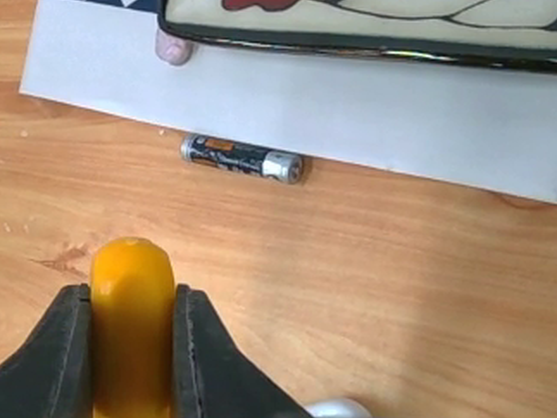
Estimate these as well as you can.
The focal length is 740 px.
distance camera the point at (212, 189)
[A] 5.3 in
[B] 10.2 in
B
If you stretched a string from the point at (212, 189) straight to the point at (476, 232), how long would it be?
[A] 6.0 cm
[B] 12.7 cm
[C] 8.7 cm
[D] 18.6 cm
C
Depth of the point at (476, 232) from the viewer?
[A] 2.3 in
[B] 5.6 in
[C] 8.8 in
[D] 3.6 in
C
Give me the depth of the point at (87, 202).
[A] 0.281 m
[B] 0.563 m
A
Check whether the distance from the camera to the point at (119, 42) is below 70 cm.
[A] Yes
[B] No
A
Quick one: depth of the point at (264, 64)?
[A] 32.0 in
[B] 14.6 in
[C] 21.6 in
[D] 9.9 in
D
